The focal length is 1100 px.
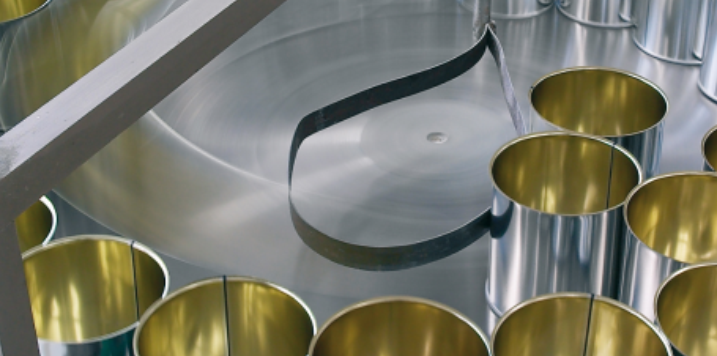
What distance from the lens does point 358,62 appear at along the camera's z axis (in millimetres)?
1070

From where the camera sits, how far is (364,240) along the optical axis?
85 cm

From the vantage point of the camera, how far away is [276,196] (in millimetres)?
907

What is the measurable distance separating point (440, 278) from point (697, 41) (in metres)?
0.39

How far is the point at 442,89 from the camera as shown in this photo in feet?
3.41

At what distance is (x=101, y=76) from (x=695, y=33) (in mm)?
690

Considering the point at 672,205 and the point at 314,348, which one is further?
the point at 672,205

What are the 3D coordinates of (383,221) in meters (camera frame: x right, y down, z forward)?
(0.02, 0.03, 0.88)

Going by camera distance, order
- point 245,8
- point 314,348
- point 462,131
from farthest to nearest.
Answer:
point 462,131 → point 314,348 → point 245,8

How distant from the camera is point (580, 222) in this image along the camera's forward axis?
2.23 ft

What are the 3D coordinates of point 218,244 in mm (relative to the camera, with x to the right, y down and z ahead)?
(-106, 51, 848)

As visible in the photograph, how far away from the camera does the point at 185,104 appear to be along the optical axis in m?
1.02

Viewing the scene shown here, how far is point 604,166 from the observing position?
0.80 meters

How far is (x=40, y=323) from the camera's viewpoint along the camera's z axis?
0.76 metres

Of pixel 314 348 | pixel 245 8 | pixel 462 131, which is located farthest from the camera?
pixel 462 131

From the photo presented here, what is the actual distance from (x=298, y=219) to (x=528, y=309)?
23 cm

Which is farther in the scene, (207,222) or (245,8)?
(207,222)

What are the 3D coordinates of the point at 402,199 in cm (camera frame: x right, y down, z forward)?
(4, 2, 90)

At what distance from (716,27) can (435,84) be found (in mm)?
253

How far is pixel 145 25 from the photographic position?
1.09 m

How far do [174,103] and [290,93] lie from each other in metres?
0.11

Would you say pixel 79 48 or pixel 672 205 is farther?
pixel 79 48

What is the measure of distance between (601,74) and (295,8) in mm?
362
